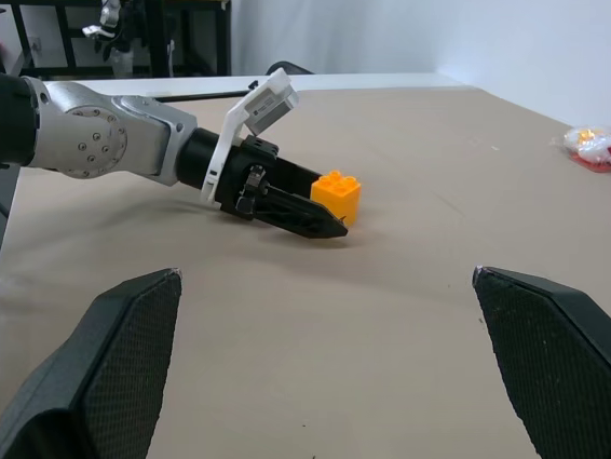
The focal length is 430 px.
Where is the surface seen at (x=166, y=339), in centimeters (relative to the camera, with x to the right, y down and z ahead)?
(-2.9, 2.3, 8.7)

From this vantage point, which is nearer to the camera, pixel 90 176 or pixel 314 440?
pixel 314 440

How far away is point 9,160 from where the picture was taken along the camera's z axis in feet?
0.895

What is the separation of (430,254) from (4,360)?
29.6cm

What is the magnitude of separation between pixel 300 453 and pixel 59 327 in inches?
6.37

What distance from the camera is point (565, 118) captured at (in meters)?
0.672

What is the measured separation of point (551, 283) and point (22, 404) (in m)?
0.092

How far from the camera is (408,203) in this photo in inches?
16.36

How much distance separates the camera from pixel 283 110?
33.2cm

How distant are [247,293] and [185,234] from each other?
3.38 inches

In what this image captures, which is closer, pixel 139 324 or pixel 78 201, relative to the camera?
pixel 139 324

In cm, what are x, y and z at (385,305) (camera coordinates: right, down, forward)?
(5.4, 5.1, 28.9)

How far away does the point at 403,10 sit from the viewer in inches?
36.55

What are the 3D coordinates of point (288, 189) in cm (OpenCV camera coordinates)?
(-1.5, -3.5, 37.4)

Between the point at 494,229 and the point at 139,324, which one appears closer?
the point at 139,324

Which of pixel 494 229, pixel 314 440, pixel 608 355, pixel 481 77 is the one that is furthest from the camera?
pixel 481 77

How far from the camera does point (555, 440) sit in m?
0.073

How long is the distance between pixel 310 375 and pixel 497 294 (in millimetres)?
161

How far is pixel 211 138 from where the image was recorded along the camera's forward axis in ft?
1.119

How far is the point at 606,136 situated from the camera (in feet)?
1.824

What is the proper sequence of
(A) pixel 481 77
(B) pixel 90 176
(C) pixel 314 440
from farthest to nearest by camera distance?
(A) pixel 481 77, (B) pixel 90 176, (C) pixel 314 440

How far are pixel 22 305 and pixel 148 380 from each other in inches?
9.48

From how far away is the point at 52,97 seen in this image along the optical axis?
27.9 cm
